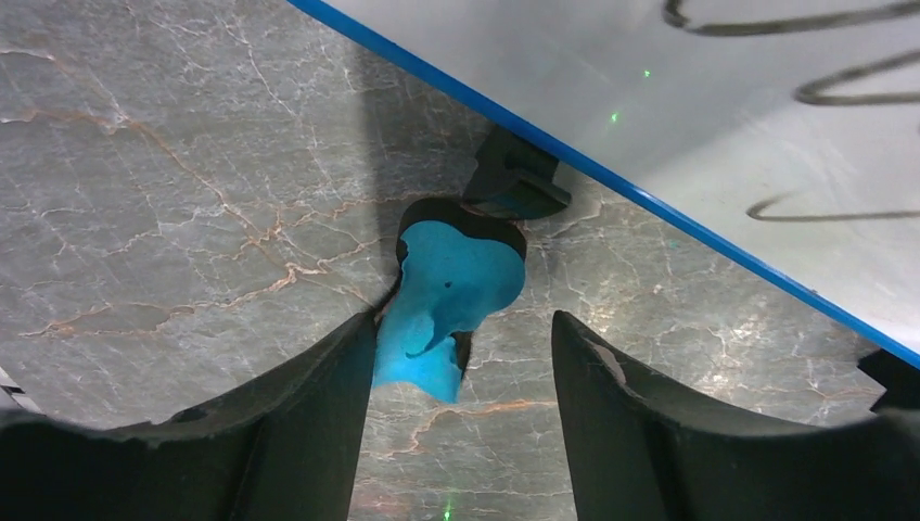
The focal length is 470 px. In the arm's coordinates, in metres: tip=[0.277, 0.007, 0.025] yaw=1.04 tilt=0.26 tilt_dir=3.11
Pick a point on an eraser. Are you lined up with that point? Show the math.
Eraser: pixel (451, 280)
Where the gripper would land: (461, 320)
Gap right in the picture ≈ -0.001 m
Gap up in the picture ≈ 0.024 m
Picture right, in the arm's axes = (cos(yaw), sin(yaw)) = (cos(1.04), sin(1.04)) = (0.506, 0.862)
Picture up, in the arm's axes = (-sin(yaw), cos(yaw)) = (-0.862, 0.506)
Move = gap right × picture right + gap up × picture up = -0.001 × (0.506, 0.862) + 0.024 × (-0.862, 0.506) = (-0.021, 0.011) m
Target = tip + move = (0.277, 0.007) + (-0.021, 0.011) = (0.256, 0.018) m
Distance to move = √((-0.021)² + 0.011²) = 0.024 m
Lined up (within 0.02 m)? 0.024 ≥ 0.02, so no
